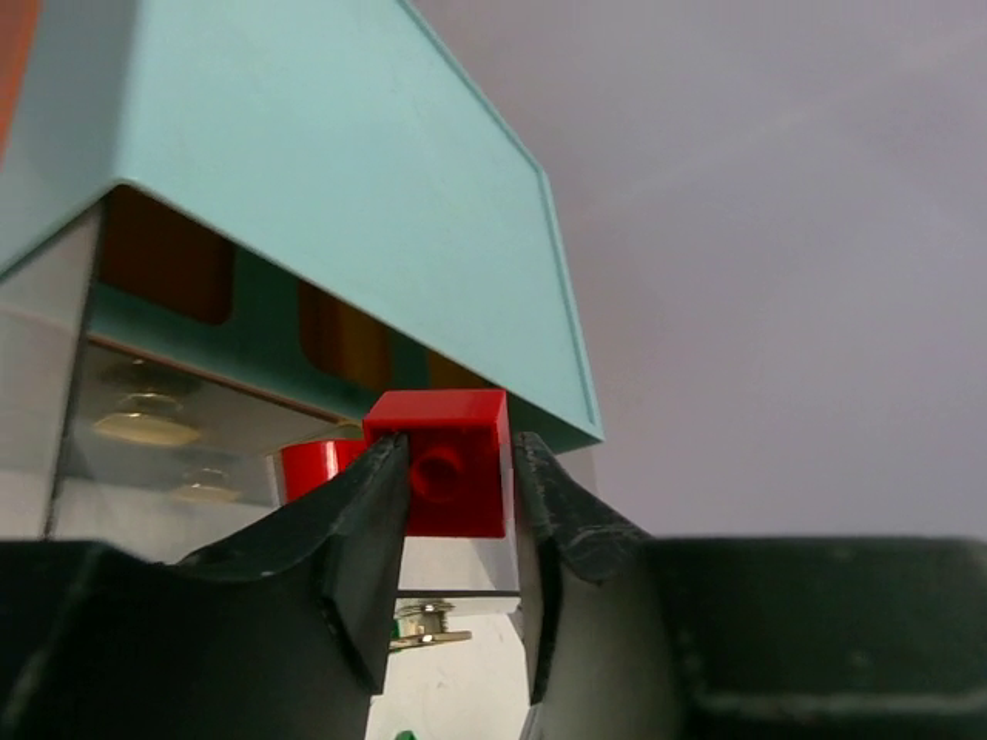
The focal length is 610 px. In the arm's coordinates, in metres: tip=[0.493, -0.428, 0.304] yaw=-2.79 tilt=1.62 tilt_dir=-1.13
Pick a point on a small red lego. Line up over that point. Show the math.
Small red lego: at (457, 430)
Where the gripper would land: (460, 443)
Offset right in the picture ≈ -0.007 m
Offset up in the picture ≈ -0.003 m
Picture right, in the arm's axes = (cos(yaw), sin(yaw)) = (cos(-2.79), sin(-2.79)) = (-0.939, -0.344)
Picture up, in the arm's axes = (-sin(yaw), cos(yaw)) = (0.344, -0.939)
Move = offset right · picture right + offset up · picture up = -0.007 · (-0.939, -0.344) + (-0.003) · (0.344, -0.939) = (0.006, 0.005) m
Target = tip + move = (0.493, -0.428) + (0.006, 0.005) = (0.499, -0.423) m
Distance to move = √(0.006² + 0.005²) = 0.008 m
Lined up already (within 0.02 m)? 0.008 < 0.02, so yes
